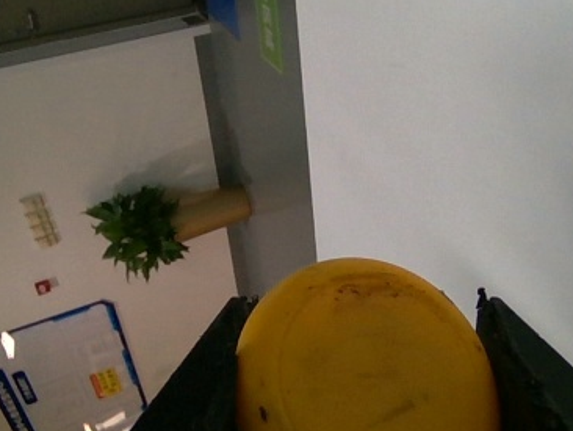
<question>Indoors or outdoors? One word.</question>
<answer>Indoors</answer>
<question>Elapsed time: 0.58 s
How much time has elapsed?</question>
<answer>0.58 s</answer>
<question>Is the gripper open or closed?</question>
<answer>Partly open, around something</answer>
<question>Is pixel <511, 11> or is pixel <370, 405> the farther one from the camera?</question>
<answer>pixel <511, 11></answer>
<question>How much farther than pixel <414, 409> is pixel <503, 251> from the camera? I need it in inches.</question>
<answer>Just about 7.8 inches.</answer>
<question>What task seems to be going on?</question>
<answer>The gripper seems to be holding or grasping a rounded yellow object.</answer>
